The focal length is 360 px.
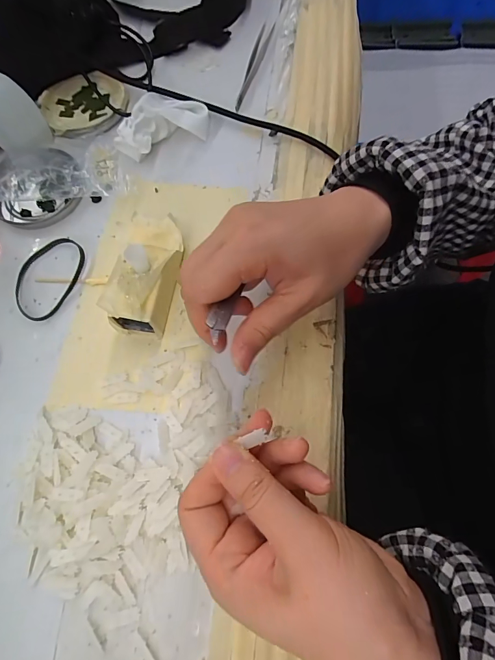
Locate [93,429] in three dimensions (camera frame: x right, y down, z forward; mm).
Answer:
(-102, 66, 242)

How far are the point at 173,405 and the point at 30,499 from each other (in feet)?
0.331

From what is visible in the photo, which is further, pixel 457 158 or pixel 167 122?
pixel 167 122

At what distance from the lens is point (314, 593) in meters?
0.139

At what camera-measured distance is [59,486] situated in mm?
224

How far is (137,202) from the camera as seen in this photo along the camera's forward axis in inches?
12.06

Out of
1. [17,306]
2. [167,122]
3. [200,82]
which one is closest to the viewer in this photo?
[17,306]

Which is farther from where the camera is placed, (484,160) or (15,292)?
(15,292)

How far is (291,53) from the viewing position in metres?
0.364

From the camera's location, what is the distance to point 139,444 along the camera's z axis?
0.792 ft

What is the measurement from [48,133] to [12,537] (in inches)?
12.79

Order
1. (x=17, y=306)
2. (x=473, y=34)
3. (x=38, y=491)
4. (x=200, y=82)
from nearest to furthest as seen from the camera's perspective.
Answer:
(x=38, y=491) → (x=17, y=306) → (x=200, y=82) → (x=473, y=34)

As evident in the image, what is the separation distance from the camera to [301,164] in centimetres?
31.5

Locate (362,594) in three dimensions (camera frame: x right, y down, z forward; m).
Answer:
(0.043, 0.100, 0.138)

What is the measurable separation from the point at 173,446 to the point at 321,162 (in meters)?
0.260

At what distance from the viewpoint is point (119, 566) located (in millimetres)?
215

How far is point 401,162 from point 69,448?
0.267 m

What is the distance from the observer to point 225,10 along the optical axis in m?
0.382

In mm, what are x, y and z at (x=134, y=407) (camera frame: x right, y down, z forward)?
(-77, 53, 251)

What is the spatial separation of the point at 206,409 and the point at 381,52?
655mm

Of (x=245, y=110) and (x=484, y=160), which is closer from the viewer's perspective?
(x=484, y=160)

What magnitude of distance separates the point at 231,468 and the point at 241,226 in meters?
0.120

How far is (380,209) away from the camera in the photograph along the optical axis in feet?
0.695
